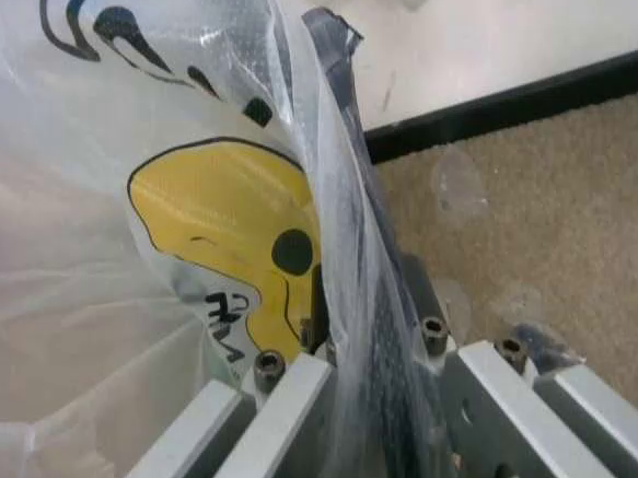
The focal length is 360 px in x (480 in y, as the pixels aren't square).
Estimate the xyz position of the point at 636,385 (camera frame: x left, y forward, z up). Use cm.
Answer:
(-31.8, 34.8, -11.0)

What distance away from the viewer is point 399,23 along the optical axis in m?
0.408

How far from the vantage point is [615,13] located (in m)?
0.385

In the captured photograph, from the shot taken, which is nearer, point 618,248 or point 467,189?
point 618,248

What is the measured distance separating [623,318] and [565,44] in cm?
24.2

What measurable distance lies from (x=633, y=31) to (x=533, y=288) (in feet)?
0.798

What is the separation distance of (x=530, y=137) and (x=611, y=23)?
121 millimetres

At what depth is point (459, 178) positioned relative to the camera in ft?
1.622

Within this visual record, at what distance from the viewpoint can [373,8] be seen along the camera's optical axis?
0.396 meters

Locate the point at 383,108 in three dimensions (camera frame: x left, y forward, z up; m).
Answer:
(-0.090, 0.494, 0.136)

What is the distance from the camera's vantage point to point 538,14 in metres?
0.390

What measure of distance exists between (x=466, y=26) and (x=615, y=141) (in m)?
0.222

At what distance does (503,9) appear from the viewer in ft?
1.273

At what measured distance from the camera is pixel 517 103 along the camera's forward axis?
1.532ft

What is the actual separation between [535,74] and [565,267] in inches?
7.23

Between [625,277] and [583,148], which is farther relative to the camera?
[583,148]

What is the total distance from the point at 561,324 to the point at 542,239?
81 millimetres

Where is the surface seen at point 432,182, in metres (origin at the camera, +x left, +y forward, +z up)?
(-0.163, 0.508, 0.061)

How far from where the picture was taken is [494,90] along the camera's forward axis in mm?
461

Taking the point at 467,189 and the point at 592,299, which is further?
the point at 467,189

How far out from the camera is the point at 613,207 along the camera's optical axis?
41.1 centimetres
